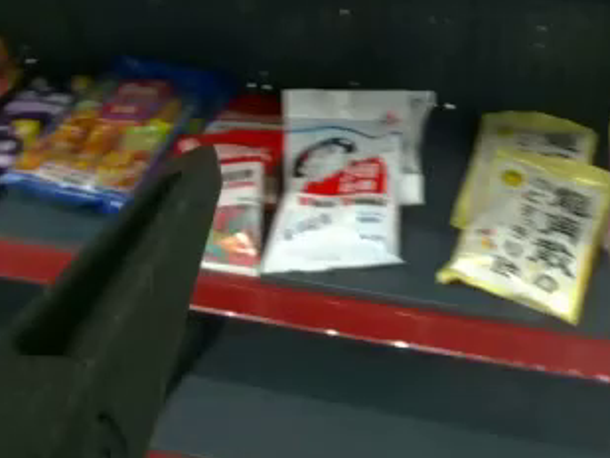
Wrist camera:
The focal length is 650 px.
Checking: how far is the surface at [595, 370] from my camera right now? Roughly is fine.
approx. 56 centimetres
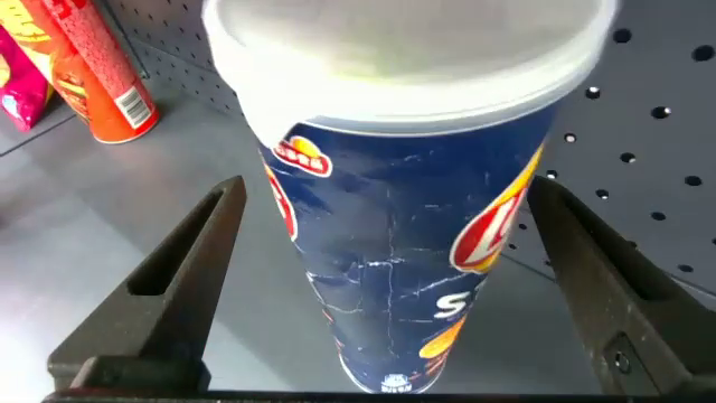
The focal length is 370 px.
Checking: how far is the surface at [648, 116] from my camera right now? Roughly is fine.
approx. 16 centimetres
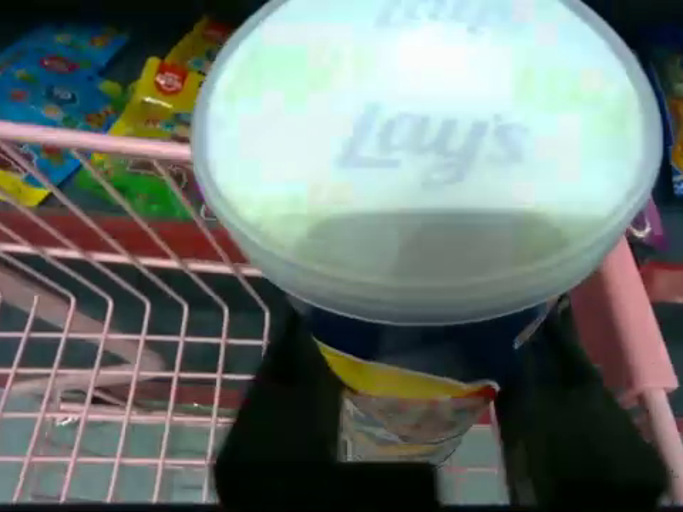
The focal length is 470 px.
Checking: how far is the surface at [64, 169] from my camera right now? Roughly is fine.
approx. 46 centimetres
